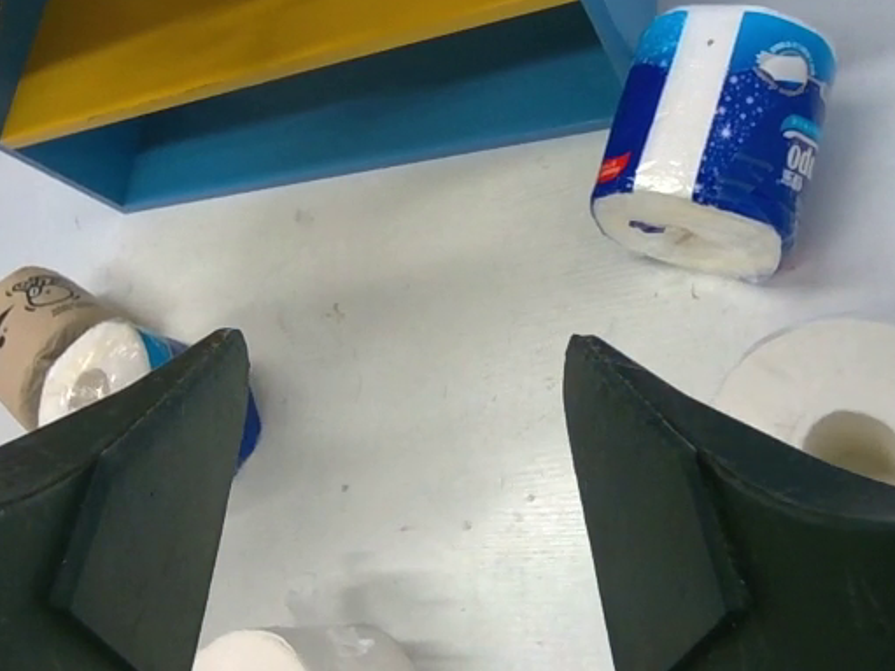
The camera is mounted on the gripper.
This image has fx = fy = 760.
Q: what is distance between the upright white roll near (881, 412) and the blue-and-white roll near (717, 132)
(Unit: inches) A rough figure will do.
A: 6 in.
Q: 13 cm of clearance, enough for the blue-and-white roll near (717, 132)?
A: Yes.
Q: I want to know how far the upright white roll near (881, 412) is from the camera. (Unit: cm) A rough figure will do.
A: 29 cm.
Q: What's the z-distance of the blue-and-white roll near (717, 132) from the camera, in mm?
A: 360 mm.
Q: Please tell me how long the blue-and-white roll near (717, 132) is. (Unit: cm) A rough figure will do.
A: 14 cm.
